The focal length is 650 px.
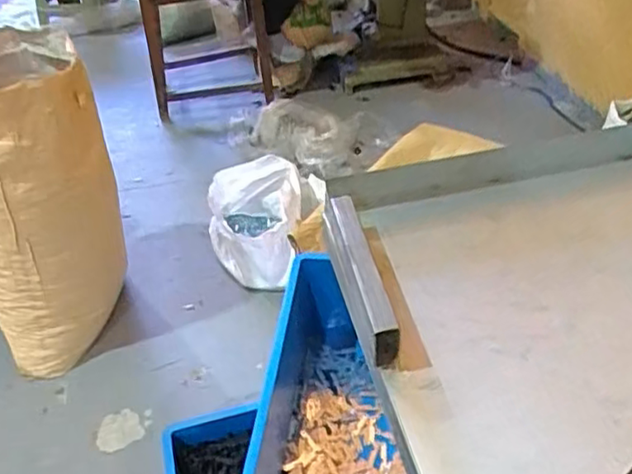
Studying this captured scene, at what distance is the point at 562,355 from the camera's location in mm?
483

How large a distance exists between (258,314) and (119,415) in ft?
1.397

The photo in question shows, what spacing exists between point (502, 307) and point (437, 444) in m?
0.144

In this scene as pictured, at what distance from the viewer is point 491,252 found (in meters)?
0.582

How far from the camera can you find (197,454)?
115.4 centimetres

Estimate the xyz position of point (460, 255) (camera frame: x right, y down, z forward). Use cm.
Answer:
(12.9, 1.7, 57.7)

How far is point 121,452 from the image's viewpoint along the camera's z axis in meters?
1.380

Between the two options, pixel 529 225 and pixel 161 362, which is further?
pixel 161 362

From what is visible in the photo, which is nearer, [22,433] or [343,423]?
[343,423]

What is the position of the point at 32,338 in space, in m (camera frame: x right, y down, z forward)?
(-0.663, 0.239, 1.517)

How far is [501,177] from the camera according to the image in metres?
0.669

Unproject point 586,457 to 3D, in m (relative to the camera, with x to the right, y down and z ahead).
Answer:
(0.175, 0.142, 0.419)

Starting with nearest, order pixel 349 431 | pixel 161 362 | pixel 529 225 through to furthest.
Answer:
1. pixel 529 225
2. pixel 349 431
3. pixel 161 362

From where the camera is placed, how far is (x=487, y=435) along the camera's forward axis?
1.435ft

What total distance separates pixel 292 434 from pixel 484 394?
721mm

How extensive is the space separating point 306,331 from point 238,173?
76.9 centimetres

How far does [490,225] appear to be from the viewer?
0.619 m

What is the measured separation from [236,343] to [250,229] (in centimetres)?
46.9

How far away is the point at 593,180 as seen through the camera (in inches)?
26.93

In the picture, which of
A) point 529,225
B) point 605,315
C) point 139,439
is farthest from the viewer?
point 139,439

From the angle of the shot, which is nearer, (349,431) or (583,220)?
(583,220)

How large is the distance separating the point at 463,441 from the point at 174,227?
1690mm

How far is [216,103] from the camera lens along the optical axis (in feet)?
9.124
